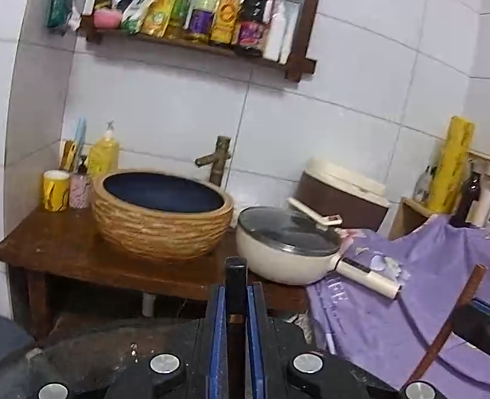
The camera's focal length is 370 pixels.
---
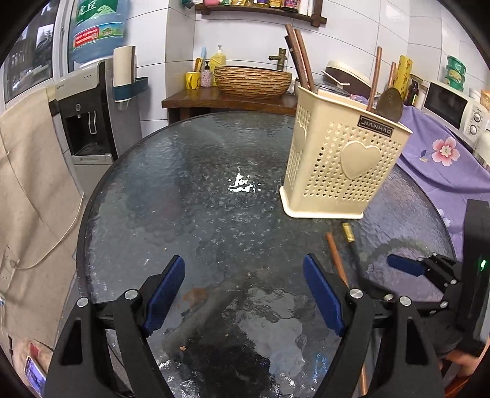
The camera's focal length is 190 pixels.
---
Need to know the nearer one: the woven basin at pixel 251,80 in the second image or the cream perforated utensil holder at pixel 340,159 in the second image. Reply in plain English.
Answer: That would be the cream perforated utensil holder.
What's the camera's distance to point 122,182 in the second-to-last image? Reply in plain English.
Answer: It's roughly 102 centimetres from the lens.
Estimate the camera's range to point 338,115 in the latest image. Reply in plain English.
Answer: About 14 centimetres.
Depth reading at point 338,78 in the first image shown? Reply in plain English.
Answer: 119 centimetres from the camera.
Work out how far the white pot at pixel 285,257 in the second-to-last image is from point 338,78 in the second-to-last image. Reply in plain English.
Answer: The distance is about 69 centimetres.
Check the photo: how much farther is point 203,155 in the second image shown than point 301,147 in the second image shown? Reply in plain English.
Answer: It's 15 centimetres deeper.
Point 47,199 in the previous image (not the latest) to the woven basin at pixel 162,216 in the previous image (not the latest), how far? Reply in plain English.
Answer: Looks like 46 centimetres.
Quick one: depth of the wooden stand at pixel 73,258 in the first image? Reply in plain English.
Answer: Estimated at 80 centimetres.
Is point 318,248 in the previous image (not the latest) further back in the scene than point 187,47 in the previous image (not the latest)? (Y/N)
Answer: N
